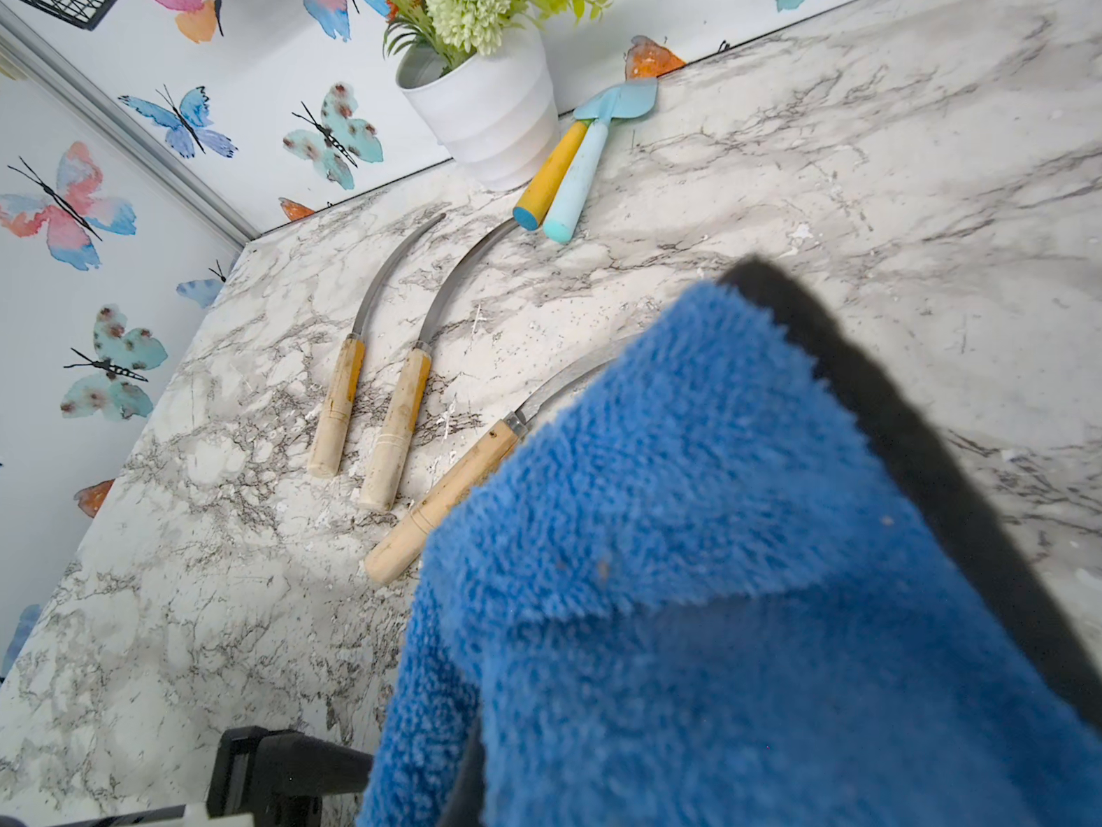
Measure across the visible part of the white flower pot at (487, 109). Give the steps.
True span ≈ 11.1 cm
Edges: (469, 60), (499, 190)
Span in pixels = √((499 − 469)² + (190 − 60)²) = 133 px
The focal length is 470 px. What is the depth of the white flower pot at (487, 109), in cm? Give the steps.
Depth = focal length × true span / span in pixels = 470 × 11.1 / 133 = 39.2 cm
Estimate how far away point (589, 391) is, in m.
0.070
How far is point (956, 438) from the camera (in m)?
0.208
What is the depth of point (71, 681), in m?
0.436
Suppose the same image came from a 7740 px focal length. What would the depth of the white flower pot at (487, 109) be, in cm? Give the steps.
Depth = focal length × true span / span in pixels = 7740 × 11.1 / 133 = 646.0 cm
